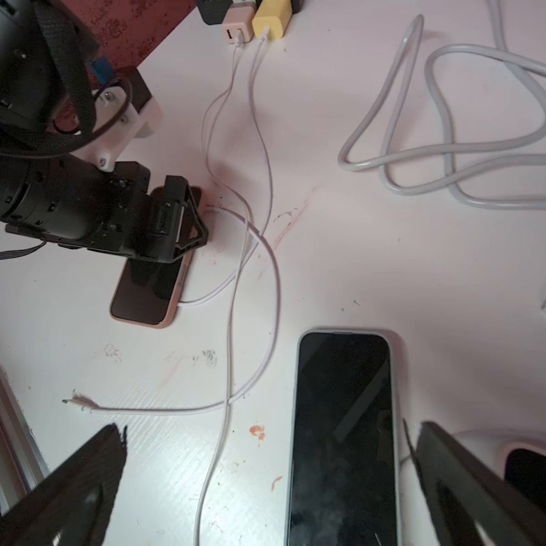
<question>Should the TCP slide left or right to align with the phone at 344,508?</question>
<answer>Right</answer>
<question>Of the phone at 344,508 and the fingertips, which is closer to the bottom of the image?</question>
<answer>The phone at 344,508</answer>
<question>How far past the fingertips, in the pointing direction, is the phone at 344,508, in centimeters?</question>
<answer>5.2 cm</answer>
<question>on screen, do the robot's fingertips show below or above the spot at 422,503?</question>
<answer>Above</answer>
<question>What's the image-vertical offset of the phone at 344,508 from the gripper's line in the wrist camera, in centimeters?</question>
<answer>Down by 13.4 cm</answer>
